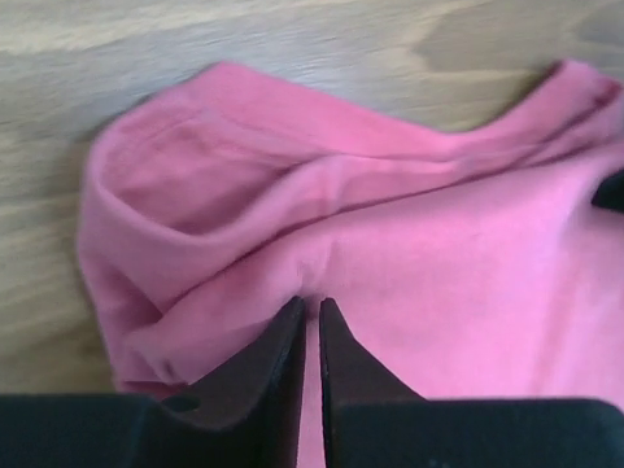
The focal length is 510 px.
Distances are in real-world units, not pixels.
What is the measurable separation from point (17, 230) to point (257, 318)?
0.067 meters

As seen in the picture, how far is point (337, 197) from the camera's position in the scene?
174 millimetres

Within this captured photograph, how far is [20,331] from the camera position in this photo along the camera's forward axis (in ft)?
0.445

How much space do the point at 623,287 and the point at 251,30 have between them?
0.224m

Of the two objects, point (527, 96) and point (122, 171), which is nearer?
point (122, 171)

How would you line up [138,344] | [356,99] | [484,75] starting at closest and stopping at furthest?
[138,344], [356,99], [484,75]

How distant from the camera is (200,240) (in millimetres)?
143

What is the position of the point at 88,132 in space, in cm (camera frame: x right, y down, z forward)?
(-6.1, -2.8, 14.1)

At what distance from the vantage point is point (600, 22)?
266 mm

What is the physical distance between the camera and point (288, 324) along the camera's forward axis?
11.8 cm

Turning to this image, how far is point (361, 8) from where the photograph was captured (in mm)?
185

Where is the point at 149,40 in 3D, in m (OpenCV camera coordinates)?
(-0.046, -0.055, 0.148)

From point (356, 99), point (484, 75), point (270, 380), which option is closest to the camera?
point (270, 380)

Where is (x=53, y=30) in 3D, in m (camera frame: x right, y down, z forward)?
(-0.067, -0.053, 0.135)

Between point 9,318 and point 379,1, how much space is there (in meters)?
0.160

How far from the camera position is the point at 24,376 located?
0.137 meters

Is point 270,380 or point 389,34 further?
point 389,34

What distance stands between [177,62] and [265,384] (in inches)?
4.21

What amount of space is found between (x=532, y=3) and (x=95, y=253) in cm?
22.0

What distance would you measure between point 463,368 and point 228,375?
0.144 meters

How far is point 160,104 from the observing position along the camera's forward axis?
145 mm

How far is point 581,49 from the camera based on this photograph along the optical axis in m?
0.258

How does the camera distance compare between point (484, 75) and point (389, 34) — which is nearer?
point (389, 34)
